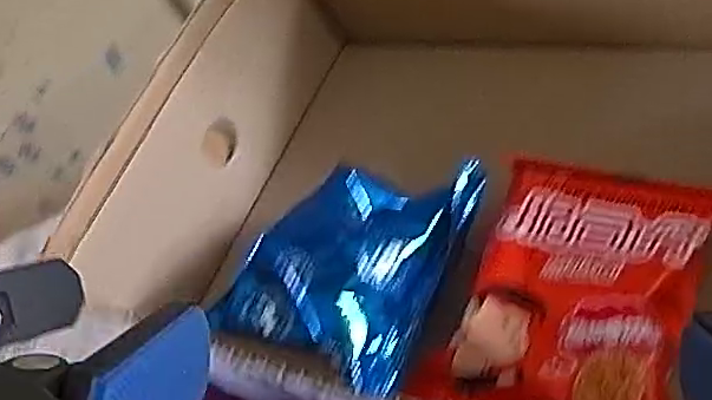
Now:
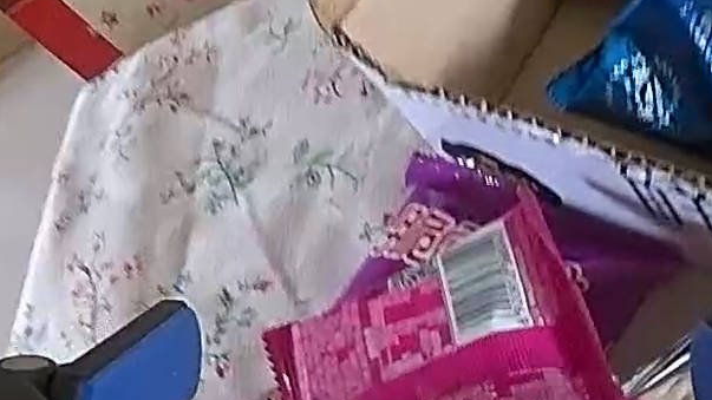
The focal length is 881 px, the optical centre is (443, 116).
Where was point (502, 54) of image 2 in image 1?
[188, 282]
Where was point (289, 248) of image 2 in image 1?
out of view
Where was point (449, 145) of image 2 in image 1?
hidden
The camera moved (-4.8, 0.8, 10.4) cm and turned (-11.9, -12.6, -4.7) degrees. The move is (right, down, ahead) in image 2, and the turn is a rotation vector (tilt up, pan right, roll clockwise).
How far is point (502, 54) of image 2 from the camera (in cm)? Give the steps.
Match in image 1: (188, 282)
Lens distortion: too large to triangulate
Estimated depth ≈ 27.8 cm
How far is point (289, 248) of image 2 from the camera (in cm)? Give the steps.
Match in image 1: out of view, so can't triangulate
Estimated depth ≈ 30.9 cm
